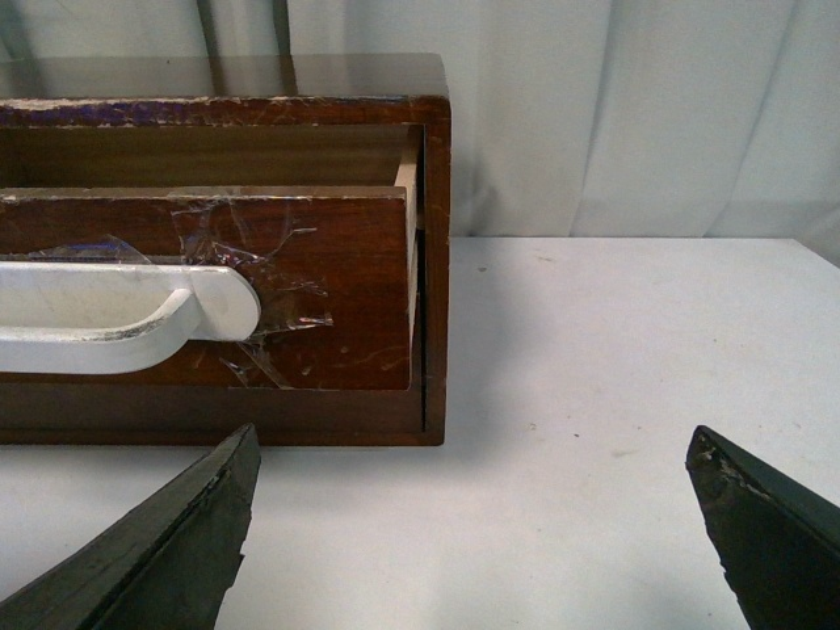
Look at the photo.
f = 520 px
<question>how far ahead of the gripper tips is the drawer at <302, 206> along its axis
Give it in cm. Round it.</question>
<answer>~9 centimeters</answer>
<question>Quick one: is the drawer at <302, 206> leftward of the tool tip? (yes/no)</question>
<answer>Yes</answer>
